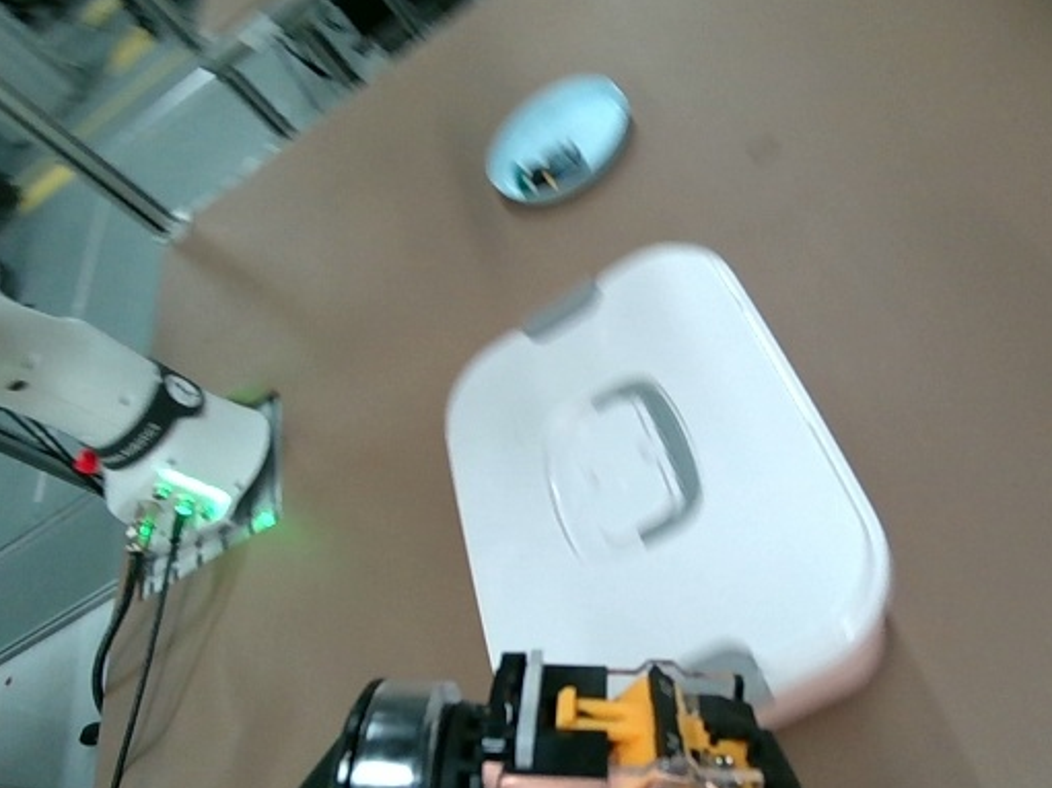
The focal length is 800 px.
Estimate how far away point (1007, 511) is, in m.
0.528
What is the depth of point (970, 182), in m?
0.665
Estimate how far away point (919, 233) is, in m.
0.664
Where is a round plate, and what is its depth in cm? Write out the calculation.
Position in the image: (565, 134)
Endpoints: (505, 196), (614, 87)
Span in the image = √((614 − 505)² + (196 − 87)²) = 154 px
True span ≈ 18.2 cm
Depth = focal length × true span ÷ span in the image = 800 × 18.2 ÷ 154 = 94.5 cm
